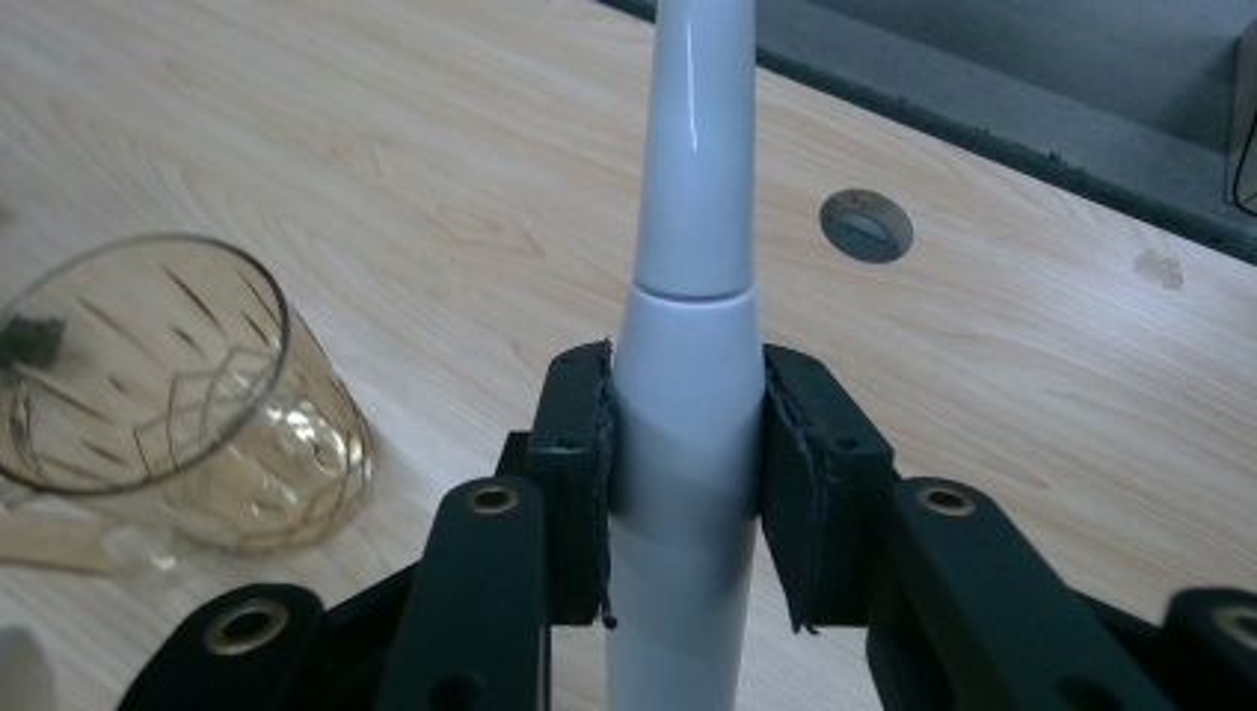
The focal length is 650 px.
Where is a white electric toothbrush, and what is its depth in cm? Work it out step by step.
Location: (686, 374)
Edges: (618, 354), (760, 357)
Apparent span = √((760 - 618)² + (357 - 354)²) = 142 px
Physical span ≈ 2.0 cm
Depth = focal length · physical span / apparent span = 650 · 2.0 / 142 = 9.2 cm
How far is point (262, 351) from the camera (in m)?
0.227
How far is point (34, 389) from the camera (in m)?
0.180
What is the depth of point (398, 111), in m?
0.352
